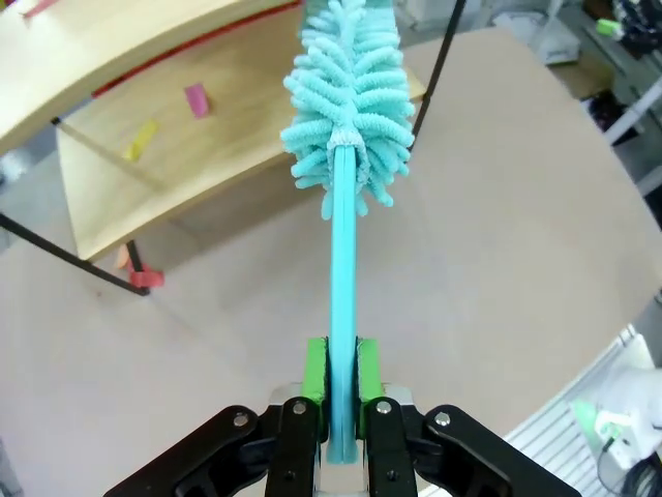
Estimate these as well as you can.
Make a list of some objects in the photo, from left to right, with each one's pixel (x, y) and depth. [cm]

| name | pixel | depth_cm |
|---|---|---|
| yellow sticky note | [145, 135] | 34.4 |
| pink sticky note | [196, 94] | 35.8 |
| wooden shelf | [242, 70] | 36.9 |
| cardboard box | [584, 78] | 167.7 |

